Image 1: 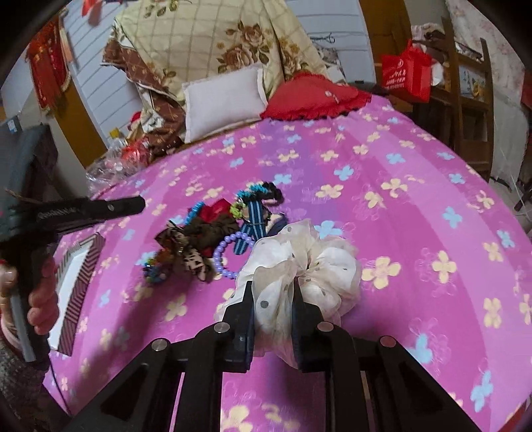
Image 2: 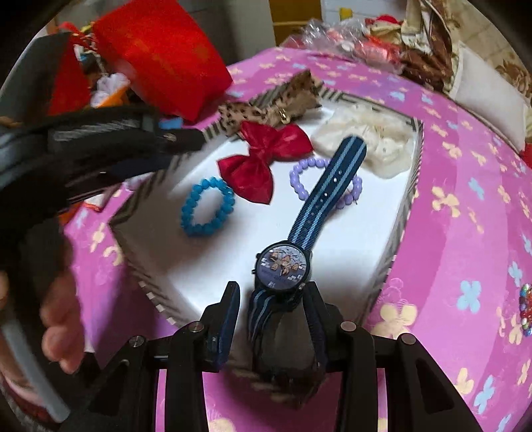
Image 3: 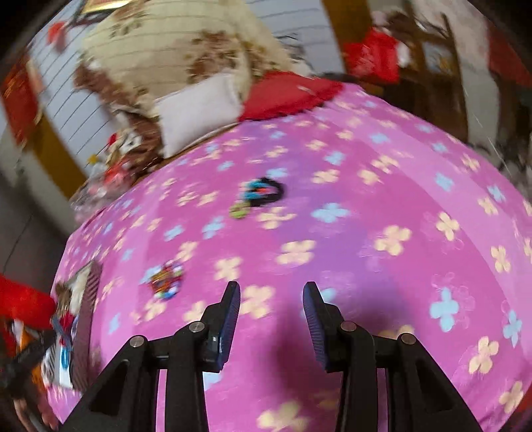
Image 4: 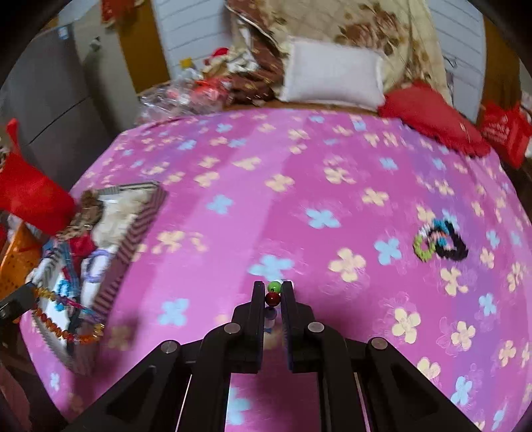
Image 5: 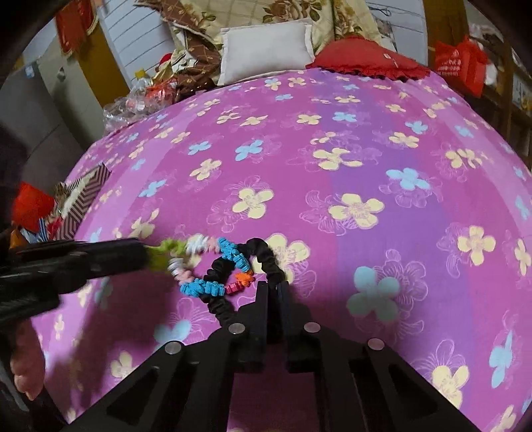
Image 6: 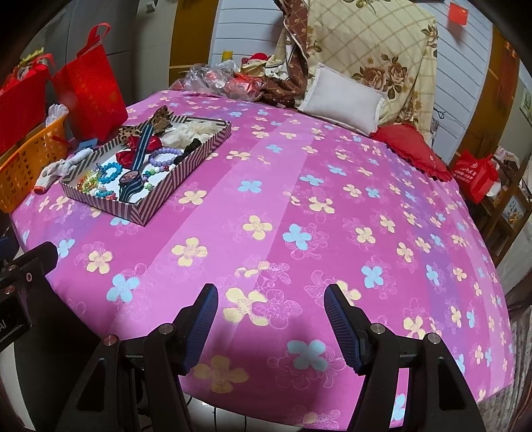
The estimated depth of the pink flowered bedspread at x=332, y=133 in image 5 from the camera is two hundred twenty-seven millimetres.
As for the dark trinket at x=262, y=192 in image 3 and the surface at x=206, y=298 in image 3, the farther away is the dark trinket at x=262, y=192 in image 3.
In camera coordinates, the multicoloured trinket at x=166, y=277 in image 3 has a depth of two hundred eighty-three millimetres.
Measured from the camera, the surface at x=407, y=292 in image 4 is one hundred eighty-three millimetres away.
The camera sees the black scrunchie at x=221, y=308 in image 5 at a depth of one hundred twenty-six millimetres.
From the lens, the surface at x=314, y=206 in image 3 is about two hundred eighty-five millimetres away.
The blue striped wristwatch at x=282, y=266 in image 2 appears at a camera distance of one hundred thirty-seven millimetres.
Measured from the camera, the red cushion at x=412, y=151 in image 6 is six hundred forty-five millimetres away.
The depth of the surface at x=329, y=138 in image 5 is two hundred twenty millimetres.
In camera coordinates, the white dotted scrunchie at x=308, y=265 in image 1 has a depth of one hundred thirty-one millimetres.
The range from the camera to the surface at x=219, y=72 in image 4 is seven hundred six millimetres.
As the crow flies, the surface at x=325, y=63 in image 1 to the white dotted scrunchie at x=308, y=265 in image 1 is one thousand seven millimetres.
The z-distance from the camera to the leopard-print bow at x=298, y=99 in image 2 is two hundred fifteen millimetres.
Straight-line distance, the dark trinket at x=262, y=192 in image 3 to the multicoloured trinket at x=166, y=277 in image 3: two hundred three millimetres.
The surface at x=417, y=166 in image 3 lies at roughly two hundred sixty-three millimetres from the camera.
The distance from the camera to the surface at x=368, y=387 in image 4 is fifty-one millimetres.
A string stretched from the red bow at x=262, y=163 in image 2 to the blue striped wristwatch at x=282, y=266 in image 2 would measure one hundred nine millimetres.
